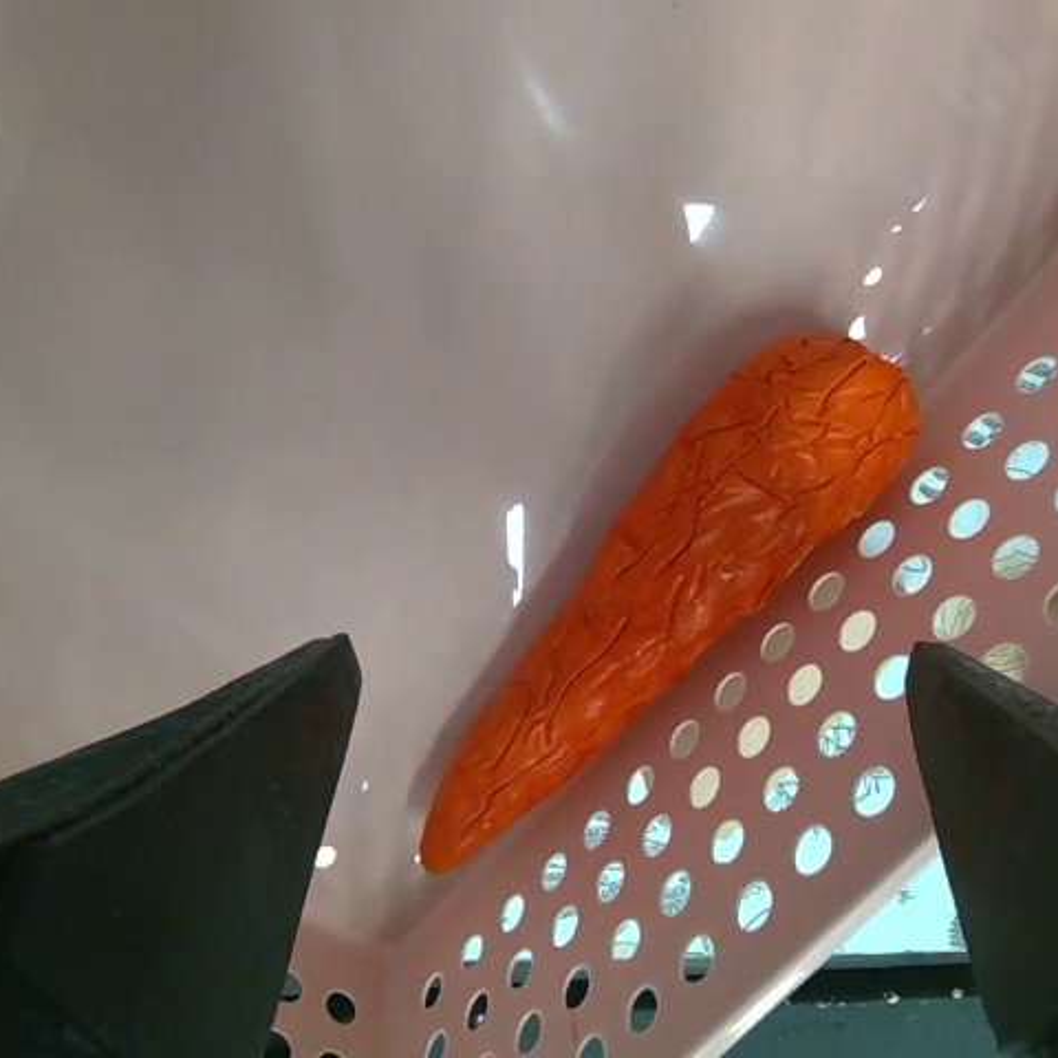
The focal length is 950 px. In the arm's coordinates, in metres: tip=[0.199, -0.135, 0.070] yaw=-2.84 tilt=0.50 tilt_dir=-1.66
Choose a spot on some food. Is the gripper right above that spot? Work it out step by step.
Food: pixel (790, 450)
Where the gripper would land: (574, 514)
Error right in the image ≈ 0.034 m
Error up in the image ≈ 0.024 m
Image right, in the arm's axes = (cos(yaw), sin(yaw)) = (cos(-2.84), sin(-2.84)) = (-0.955, -0.297)
Image up, in the arm's axes = (-sin(yaw), cos(yaw)) = (0.297, -0.955)
Move = error right × image right + error up × image up = 0.034 × (-0.955, -0.297) + 0.024 × (0.297, -0.955) = (-0.025, -0.033) m
Target = tip + move = (0.199, -0.135) + (-0.025, -0.033) = (0.174, -0.168) m
Length of the move = √((-0.025)² + (-0.033)²) = 0.041 m
Lined up (within 0.02 m)? 0.041 ≥ 0.02, so no
